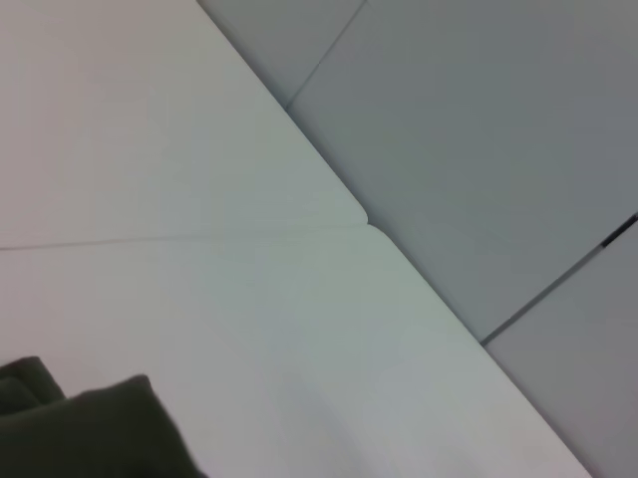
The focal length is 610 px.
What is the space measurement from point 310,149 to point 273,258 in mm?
262

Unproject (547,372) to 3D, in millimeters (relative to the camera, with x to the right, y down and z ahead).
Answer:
(244, 135, 634)

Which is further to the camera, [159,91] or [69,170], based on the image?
[159,91]

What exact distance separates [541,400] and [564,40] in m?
0.366

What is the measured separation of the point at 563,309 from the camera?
2.038 ft

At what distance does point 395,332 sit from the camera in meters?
0.568

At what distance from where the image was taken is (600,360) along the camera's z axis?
0.607 metres

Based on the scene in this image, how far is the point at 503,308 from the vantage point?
65.6cm

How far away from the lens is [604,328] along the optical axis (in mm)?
602

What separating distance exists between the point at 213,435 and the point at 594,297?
423 millimetres

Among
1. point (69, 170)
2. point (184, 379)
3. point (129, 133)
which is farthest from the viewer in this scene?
point (129, 133)

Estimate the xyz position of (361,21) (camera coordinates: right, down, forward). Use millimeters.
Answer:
(58, -261, 718)

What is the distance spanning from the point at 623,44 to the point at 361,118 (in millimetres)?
284

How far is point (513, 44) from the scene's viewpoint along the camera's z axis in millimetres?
624

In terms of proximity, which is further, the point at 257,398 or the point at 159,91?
the point at 159,91

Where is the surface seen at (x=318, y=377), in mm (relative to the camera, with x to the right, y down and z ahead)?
(5, 100, 449)

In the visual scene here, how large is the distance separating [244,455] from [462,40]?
0.495m

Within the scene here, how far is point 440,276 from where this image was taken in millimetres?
694

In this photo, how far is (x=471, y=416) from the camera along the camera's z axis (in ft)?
1.794

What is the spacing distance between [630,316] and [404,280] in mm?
219

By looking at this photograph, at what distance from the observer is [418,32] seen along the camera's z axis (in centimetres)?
68.0

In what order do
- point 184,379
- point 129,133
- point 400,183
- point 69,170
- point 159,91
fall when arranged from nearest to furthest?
point 184,379 → point 69,170 → point 129,133 → point 159,91 → point 400,183
